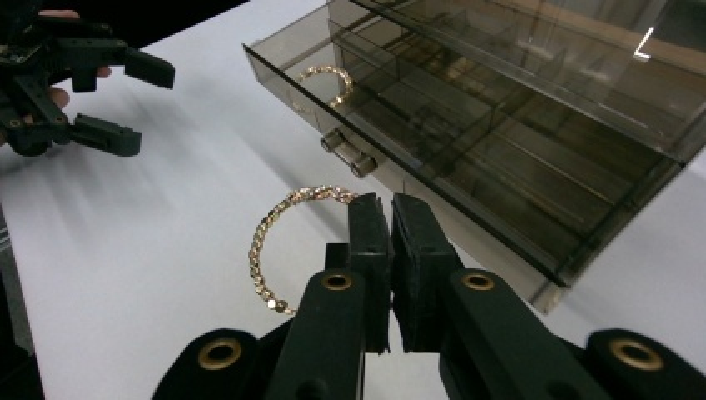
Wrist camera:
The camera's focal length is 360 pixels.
Is the camera more than 50 centimetres away from the spot at pixel (508,204)?
no
How far would I have to move to get from the spot at pixel (188,149) to the spot at pixel (144,309) in a straight line, in centimetres?
around 14.8 centimetres
Please tell me the depth of the spot at pixel (340,22) as seen from the camera. I need it in centimetres.
around 25.9 centimetres
Order the spot at pixel (512,307) and the spot at pixel (147,295) by distance to the camera: which is closest?
the spot at pixel (512,307)
Identify the one closer to the camera: the spot at pixel (144,309) or the spot at pixel (188,149).
the spot at pixel (144,309)
What distance is the spot at pixel (480,179) from the camera at, in centimetres?
around 25.2 centimetres
